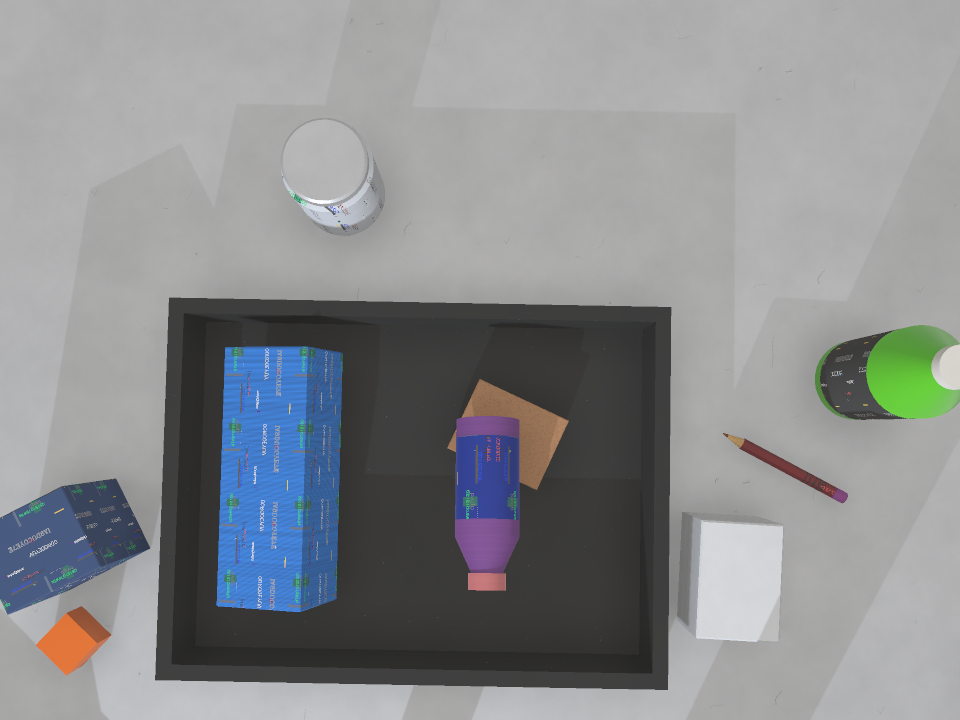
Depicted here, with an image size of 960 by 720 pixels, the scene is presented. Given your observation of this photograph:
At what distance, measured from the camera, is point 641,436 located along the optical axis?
0.939m

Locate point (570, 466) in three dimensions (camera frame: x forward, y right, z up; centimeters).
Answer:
(93.8, 7.7, -9.1)

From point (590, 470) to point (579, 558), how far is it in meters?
0.075

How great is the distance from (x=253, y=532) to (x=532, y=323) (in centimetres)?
27.9

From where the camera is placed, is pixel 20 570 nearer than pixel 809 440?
Yes

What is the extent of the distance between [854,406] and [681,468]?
15.3 cm

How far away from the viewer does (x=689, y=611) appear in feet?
2.890

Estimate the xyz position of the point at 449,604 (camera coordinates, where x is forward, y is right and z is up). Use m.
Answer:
(0.931, -0.026, -0.207)

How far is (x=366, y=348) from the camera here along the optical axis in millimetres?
944

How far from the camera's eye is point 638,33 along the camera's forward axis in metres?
0.964

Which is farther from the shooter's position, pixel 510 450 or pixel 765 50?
pixel 765 50

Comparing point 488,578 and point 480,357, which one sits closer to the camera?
point 488,578

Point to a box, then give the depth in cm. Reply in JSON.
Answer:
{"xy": [279, 478], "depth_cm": 85.9}

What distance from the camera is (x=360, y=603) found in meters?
0.931

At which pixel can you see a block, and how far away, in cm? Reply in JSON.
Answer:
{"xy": [730, 577], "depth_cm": 85.2}

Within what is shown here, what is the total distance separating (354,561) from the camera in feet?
3.062

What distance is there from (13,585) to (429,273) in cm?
41.0

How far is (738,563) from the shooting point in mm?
853

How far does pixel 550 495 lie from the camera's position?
3.073ft
